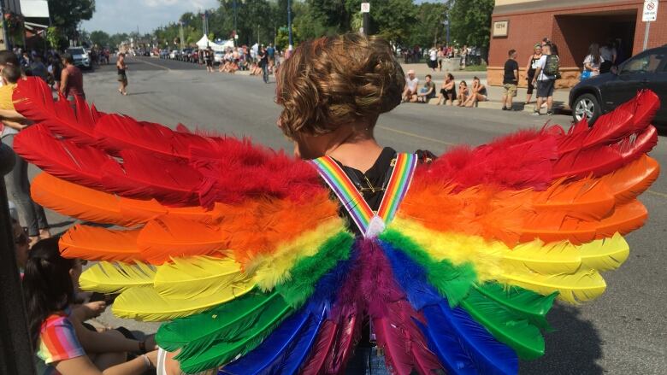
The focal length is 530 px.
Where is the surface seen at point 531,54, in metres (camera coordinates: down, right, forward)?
(-5.13, 7.61, 20.36)

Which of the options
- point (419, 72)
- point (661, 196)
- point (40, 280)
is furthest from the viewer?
point (419, 72)

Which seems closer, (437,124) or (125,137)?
(125,137)

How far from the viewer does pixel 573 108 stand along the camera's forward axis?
41.2 feet

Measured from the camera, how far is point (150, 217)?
1.40 m

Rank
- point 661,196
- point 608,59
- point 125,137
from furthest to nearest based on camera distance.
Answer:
1. point 608,59
2. point 661,196
3. point 125,137

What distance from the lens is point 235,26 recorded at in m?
61.2

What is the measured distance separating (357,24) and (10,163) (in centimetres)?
4237

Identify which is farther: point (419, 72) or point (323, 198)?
point (419, 72)

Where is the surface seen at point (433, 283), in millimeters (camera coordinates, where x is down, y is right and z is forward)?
(270, 284, 1495)

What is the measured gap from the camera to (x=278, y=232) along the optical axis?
57.2 inches

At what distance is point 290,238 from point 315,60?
50 centimetres

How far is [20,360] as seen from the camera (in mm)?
1101

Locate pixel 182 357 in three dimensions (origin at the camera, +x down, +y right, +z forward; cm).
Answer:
(47, -41, 145)

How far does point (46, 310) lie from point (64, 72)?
7.20 metres

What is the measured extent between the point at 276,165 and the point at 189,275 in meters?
0.38

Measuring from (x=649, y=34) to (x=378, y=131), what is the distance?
1112 cm

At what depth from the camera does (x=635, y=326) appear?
343 cm

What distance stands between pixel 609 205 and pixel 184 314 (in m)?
1.25

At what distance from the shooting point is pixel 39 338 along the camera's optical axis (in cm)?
238

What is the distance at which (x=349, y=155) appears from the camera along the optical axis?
5.09 feet

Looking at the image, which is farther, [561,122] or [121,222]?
[561,122]

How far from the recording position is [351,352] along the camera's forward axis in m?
1.51
